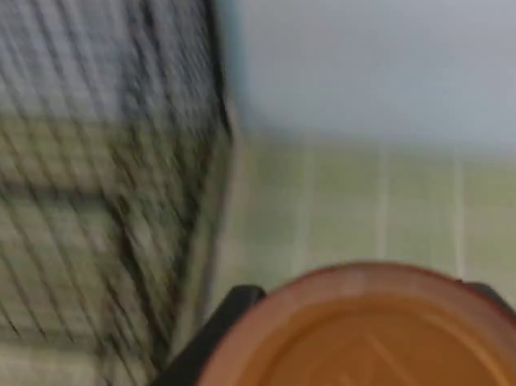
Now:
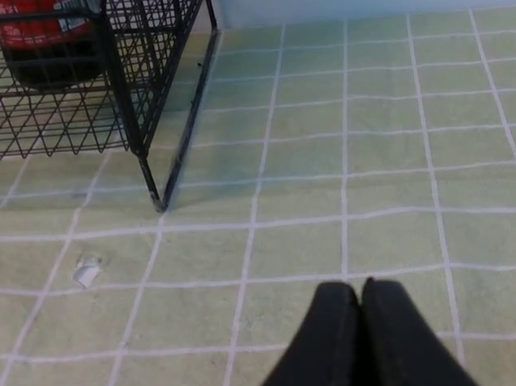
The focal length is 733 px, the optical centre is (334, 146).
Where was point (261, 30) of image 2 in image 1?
[287, 147]
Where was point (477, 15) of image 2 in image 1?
out of view
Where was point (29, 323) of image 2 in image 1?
out of view
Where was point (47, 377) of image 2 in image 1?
out of view
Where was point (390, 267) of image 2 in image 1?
out of view
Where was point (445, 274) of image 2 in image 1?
out of view
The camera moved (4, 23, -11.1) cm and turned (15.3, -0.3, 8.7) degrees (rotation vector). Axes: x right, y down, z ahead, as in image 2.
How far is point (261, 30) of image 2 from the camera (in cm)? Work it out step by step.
In image 1: (287, 147)
Lens distortion: small
Corrected for the turn = (287, 147) rotated by (-15.3, 0.3, -8.7) degrees = (305, 354)
Disparity in y = 354 − 30 = 324 px
Pixels from centre = 354 − 146 = 208 px
Depth = (focal length × move down − pixels from centre × move ahead) / disparity = (733 × 23 − 208 × (-11.1)) / 324 = (16859 − (-2308.8)) / 324 = 19167.8 / 324 = 59.2 cm
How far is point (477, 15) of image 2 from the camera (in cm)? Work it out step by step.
In image 1: out of view, so can't triangulate
Depth by eye ≈ 58.0 cm
